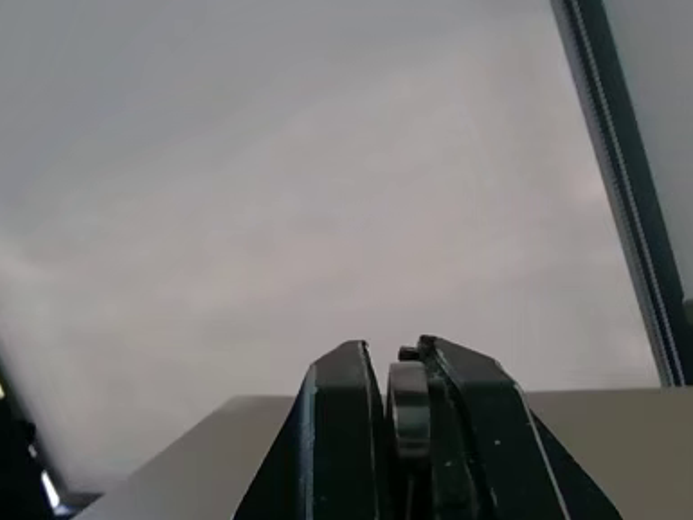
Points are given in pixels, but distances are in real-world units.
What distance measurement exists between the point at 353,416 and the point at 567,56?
70.7cm

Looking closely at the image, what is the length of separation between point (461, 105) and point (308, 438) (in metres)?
0.762

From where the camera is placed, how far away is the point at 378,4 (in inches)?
31.66

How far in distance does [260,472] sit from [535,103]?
0.741 m

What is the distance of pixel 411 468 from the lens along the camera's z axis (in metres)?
0.072

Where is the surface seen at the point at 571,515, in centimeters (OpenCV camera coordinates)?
(2.0, 2.3, 6.3)

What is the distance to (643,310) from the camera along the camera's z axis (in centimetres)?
74.2

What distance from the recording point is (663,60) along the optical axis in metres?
0.658

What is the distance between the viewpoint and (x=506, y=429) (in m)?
0.072

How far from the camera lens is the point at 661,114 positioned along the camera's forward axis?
676 mm

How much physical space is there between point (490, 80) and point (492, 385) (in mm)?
736

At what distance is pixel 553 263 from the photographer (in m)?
0.807

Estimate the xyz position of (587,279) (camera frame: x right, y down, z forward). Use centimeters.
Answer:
(26.4, 2.2, 79.1)

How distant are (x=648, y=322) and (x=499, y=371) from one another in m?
0.719

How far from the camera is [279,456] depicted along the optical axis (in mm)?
72

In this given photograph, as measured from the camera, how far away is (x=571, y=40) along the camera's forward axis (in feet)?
2.301

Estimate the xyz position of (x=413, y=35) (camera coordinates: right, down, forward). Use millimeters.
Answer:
(73, -248, 797)
